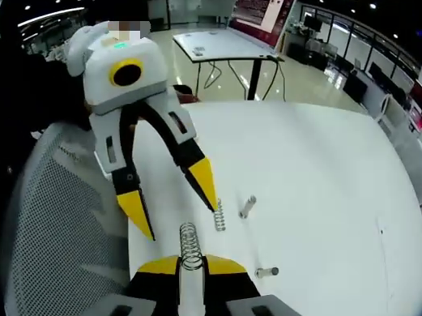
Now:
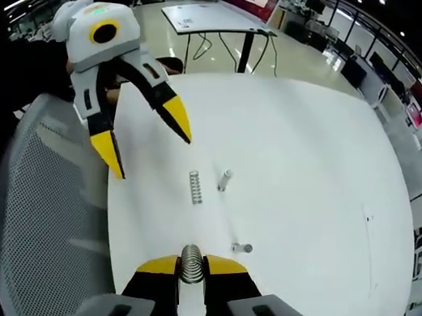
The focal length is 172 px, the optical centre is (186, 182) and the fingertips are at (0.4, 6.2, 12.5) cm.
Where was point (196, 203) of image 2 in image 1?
[220, 231]
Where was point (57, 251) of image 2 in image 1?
[74, 276]
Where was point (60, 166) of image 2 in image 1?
[78, 191]
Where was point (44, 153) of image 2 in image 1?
[62, 177]
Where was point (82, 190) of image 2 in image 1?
[101, 215]
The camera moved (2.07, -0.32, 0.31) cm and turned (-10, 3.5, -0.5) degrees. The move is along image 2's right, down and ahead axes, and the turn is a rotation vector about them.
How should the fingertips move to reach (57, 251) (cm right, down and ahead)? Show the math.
Match in image 1: (74, 276)
Lens distortion: too large to triangulate
Depth by eye ≈ 18.5 cm
Right of the camera ≈ -19.0 cm
Down from the camera ≈ 10.1 cm
From the fingertips = (right, down, depth) − fingertips = (-19.0, 10.1, 18.5) − (0.4, 6.2, 12.5) = (-19.4, 3.9, 6.0) cm
Would the fingertips close on that exact spot? no
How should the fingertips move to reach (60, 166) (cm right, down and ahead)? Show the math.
Match in image 1: (78, 191)
Lens distortion: too large to triangulate
Depth by eye ≈ 22.0 cm
Right of the camera ≈ -20.1 cm
Down from the camera ≈ -2.6 cm
From the fingertips = (right, down, depth) − fingertips = (-20.1, -2.6, 22.0) − (0.4, 6.2, 12.5) = (-20.5, -8.8, 9.5) cm
Would the fingertips close on that exact spot? no
